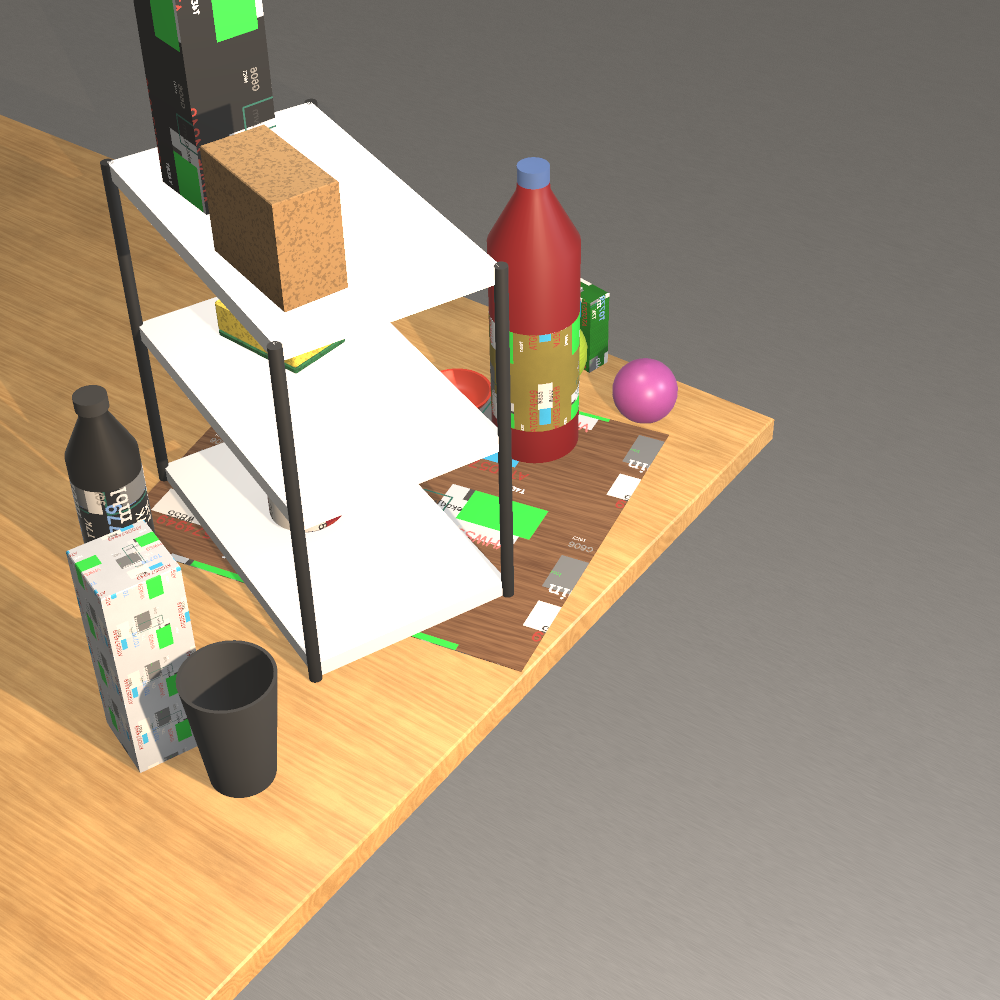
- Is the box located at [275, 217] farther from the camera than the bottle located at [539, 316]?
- No.
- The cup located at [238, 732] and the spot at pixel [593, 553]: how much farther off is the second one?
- Around 0.9 feet.
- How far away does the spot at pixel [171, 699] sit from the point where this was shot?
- Around 4.7 feet.
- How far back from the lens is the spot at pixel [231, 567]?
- Around 5.4 feet.
